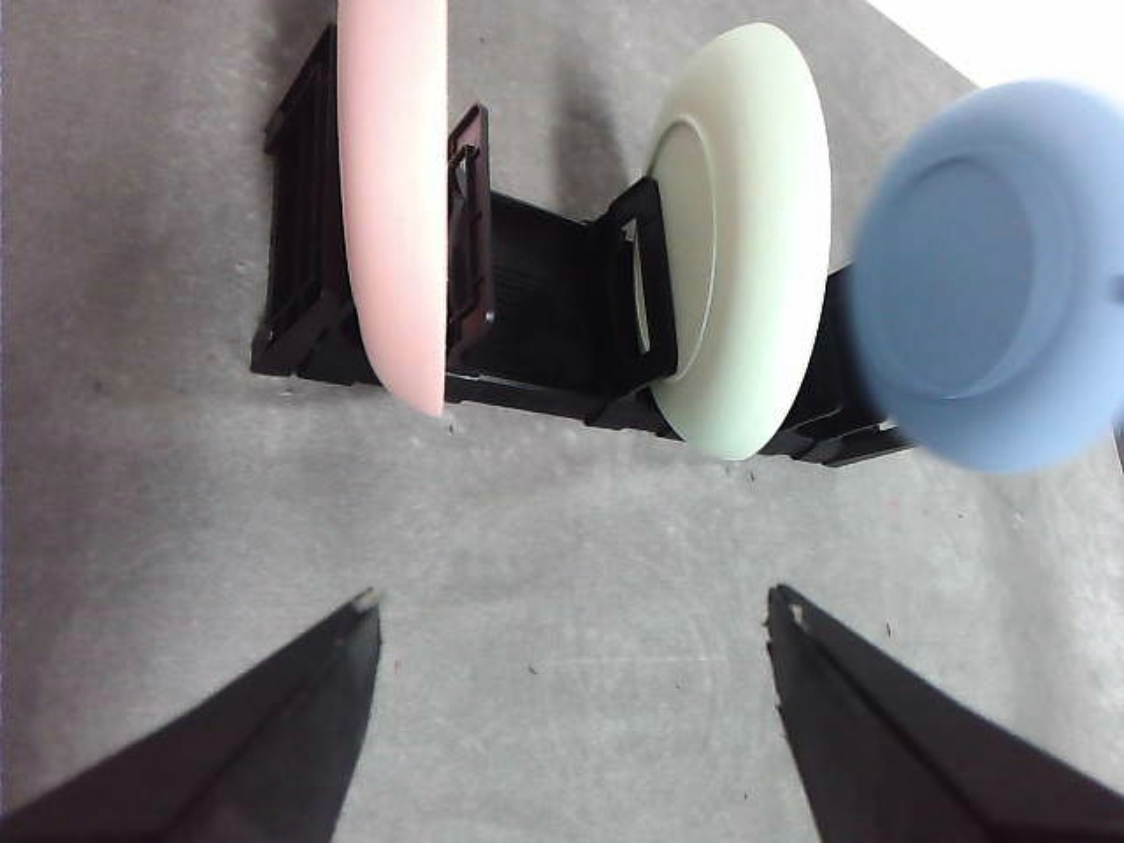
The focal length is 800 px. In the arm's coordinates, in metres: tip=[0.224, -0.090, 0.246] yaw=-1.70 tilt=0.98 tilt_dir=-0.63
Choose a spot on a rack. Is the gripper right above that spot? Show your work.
Rack: at (529, 318)
Going straight down, the gripper lands at: (213, 731)
Gap right in the image ≈ 0.114 m
Gap up in the image ≈ 0.208 m
Image right, in the arm's axes = (cos(yaw), sin(yaw)) = (cos(-1.70), sin(-1.70)) = (-0.129, -0.992)
Image up, in the arm's axes = (-sin(yaw), cos(yaw)) = (0.992, -0.129)
Move = gap right * image right + gap up * image up = 0.114 * (-0.129, -0.992) + 0.208 * (0.992, -0.129) = (0.192, -0.140) m
Target = tip + move = (0.224, -0.090) + (0.192, -0.140) = (0.416, -0.230) m
Length of the move = sqrt(0.192^2 + (-0.140)^2) = 0.238 m
Lined up (within 0.02 m)? 0.238 >= 0.02, so no
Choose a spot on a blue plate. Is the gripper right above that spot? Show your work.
Blue plate: at (994, 274)
Going straight down, the gripper lands at: (213, 731)
Gap right in the image ≈ 0.239 m
Gap up in the image ≈ 0.181 m
Image right, in the arm's axes = (cos(yaw), sin(yaw)) = (cos(-1.70), sin(-1.70)) = (-0.129, -0.992)
Image up, in the arm's axes = (-sin(yaw), cos(yaw)) = (0.992, -0.129)
Move = gap right * image right + gap up * image up = 0.239 * (-0.129, -0.992) + 0.181 * (0.992, -0.129) = (0.149, -0.260) m
Target = tip + move = (0.224, -0.090) + (0.149, -0.260) = (0.373, -0.350) m
Length of the move = sqrt(0.149^2 + (-0.260)^2) = 0.300 m
Lined up (within 0.02 m)? 0.300 >= 0.02, so no
